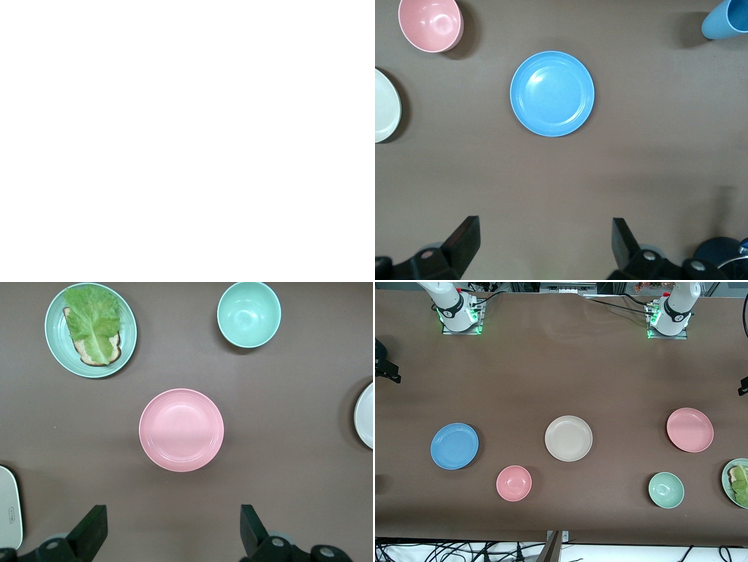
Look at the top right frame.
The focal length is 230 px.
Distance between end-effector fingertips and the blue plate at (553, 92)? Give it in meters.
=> roughly 0.422 metres
